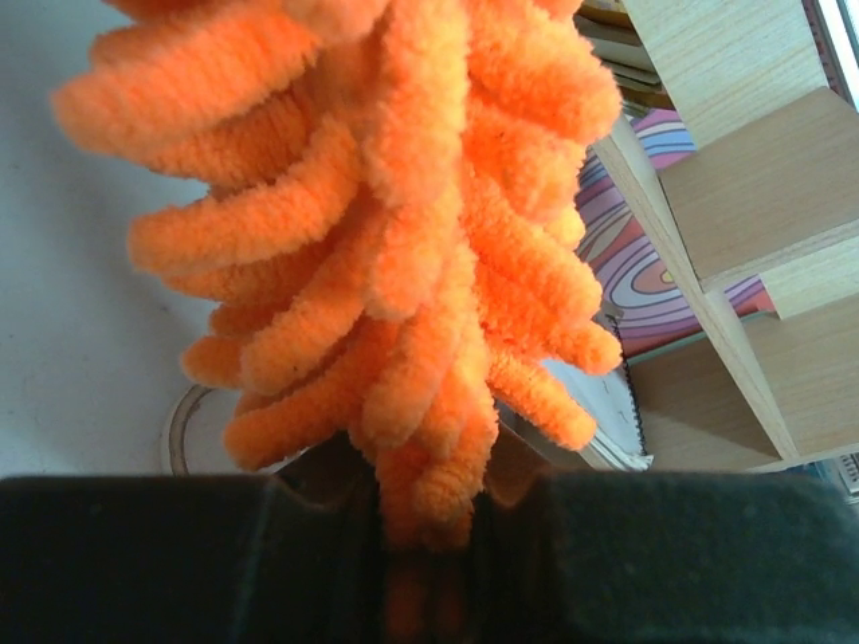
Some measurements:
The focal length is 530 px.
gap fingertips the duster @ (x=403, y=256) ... 83mm
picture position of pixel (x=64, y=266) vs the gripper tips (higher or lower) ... higher
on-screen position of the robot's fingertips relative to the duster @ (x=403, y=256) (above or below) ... below
